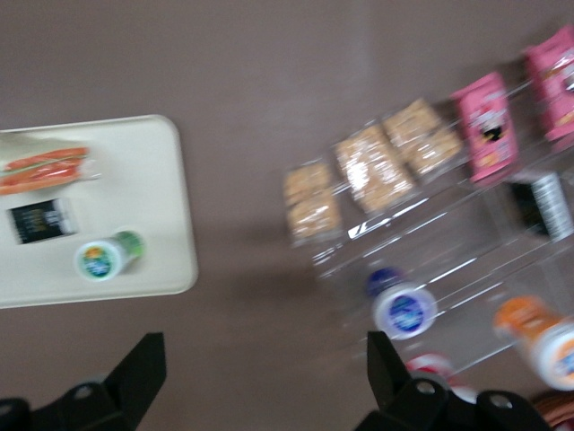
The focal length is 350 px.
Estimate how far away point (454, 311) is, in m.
0.533
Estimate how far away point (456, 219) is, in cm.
51.1
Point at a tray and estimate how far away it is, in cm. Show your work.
Pixel: (170, 180)
Opposite edges: (84, 122), (99, 299)
Span in pixels = sqrt((99 - 84)^2 + (299 - 122)^2) = 178 px
Real span: about 27.2 cm
Distance = focal length * real span / span in pixels = 350 * 27.2 / 178 = 53.5 cm
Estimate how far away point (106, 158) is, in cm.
50.8
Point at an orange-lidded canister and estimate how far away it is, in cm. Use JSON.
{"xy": [543, 337], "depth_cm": 31.3}
